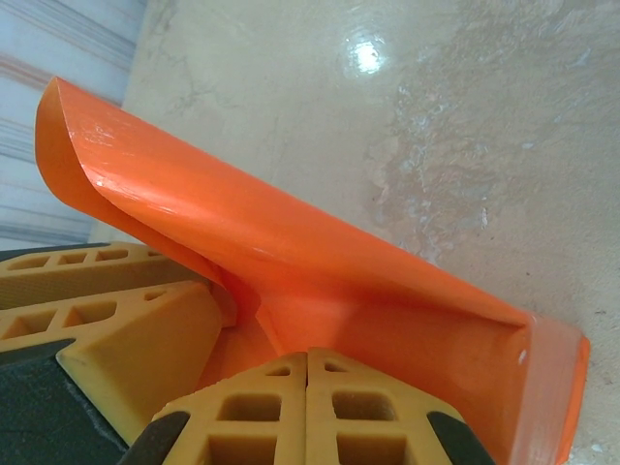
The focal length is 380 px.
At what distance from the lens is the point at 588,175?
195 millimetres

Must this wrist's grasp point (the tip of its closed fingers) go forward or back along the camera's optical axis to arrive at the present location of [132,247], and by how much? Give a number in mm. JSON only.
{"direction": "forward", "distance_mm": 40}

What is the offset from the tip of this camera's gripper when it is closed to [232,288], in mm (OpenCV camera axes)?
(-23, -16, 21)

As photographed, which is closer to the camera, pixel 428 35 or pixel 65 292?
pixel 65 292

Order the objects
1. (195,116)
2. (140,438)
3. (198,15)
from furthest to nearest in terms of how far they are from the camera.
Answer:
(198,15)
(195,116)
(140,438)

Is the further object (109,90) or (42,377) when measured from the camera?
(109,90)

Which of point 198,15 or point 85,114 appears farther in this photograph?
point 198,15

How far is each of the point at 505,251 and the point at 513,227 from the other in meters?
0.014

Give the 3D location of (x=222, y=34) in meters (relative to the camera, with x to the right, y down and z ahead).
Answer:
(-0.100, -0.230, 0.446)

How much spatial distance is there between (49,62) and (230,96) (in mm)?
348

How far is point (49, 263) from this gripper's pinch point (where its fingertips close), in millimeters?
89

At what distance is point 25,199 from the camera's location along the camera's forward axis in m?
0.560

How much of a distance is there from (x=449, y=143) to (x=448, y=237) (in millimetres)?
62

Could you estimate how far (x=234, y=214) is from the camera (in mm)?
83

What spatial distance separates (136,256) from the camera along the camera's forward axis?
126 millimetres

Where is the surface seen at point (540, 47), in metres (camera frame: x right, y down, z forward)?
(0.136, -0.106, 0.221)

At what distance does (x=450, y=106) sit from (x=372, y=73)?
75 millimetres

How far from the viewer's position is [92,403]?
2.99 inches

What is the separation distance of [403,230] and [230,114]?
0.244 metres

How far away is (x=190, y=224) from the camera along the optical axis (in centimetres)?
8.2

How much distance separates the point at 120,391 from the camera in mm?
78

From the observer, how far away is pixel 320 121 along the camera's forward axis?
1.053ft

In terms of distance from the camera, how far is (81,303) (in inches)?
3.61

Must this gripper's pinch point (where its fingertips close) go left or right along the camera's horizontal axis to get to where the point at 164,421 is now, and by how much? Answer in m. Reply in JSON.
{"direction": "left", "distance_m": 0.024}

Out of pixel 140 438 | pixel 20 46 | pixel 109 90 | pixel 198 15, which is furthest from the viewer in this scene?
pixel 109 90

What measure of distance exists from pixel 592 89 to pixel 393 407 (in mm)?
218

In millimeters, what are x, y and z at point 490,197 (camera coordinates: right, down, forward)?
(108, -19, 224)
